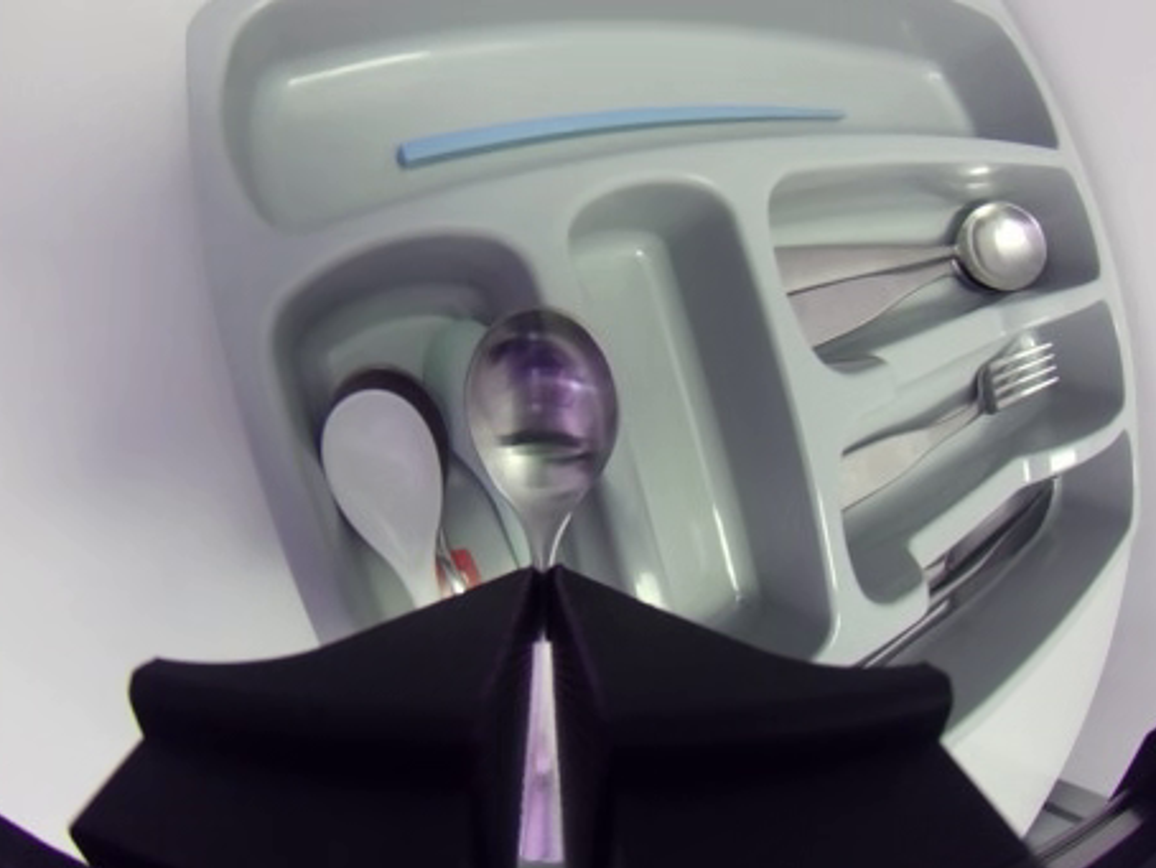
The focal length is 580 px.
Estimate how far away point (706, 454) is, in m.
0.16
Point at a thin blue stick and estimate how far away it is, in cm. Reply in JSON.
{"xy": [612, 120], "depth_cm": 16.1}
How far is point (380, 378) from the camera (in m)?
0.13
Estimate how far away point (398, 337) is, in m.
0.14
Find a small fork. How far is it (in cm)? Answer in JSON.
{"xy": [1007, 380], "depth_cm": 20.9}
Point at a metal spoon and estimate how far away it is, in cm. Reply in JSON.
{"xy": [541, 411], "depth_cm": 10.0}
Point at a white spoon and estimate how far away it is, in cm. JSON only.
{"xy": [388, 472], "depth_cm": 12.7}
